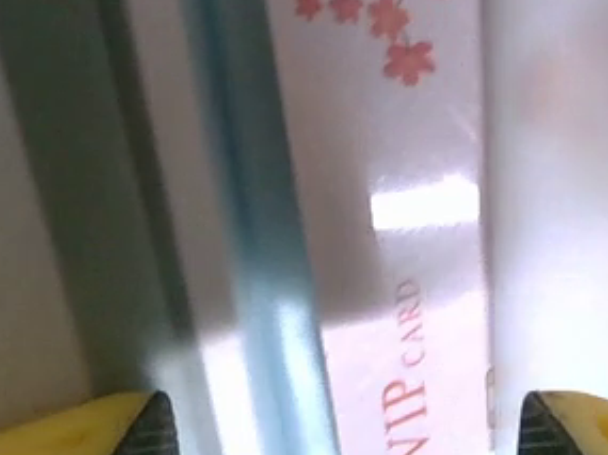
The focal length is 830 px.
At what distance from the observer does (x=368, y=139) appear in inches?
3.71

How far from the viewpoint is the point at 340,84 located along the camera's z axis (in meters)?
0.090

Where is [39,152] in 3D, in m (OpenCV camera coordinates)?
(-0.026, -0.007, 0.081)

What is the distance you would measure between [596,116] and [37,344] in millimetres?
73

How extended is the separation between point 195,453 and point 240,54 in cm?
4.9

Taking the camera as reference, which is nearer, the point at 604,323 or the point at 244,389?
the point at 244,389

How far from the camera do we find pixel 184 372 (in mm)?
99

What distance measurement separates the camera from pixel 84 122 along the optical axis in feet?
0.269

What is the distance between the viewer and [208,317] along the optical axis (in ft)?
0.320

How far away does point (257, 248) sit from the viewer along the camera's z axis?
0.317ft

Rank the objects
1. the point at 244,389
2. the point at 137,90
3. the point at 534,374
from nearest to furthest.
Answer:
the point at 137,90 → the point at 244,389 → the point at 534,374

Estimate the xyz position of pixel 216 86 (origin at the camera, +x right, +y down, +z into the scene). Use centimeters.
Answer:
(-0.9, -1.5, 8.6)

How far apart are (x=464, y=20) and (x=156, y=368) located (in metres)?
0.053

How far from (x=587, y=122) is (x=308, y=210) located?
4.0 centimetres

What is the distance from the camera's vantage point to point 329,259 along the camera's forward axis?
0.100 meters

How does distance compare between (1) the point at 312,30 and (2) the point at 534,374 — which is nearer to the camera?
(1) the point at 312,30

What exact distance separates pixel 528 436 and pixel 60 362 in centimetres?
5.0

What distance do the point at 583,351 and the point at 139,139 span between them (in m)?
0.078

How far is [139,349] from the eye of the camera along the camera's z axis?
0.313ft

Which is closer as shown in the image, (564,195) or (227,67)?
(227,67)

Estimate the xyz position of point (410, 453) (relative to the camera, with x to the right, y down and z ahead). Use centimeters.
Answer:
(1.5, 3.2, 12.1)

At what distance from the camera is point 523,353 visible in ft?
0.400

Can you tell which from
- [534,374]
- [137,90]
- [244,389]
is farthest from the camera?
[534,374]
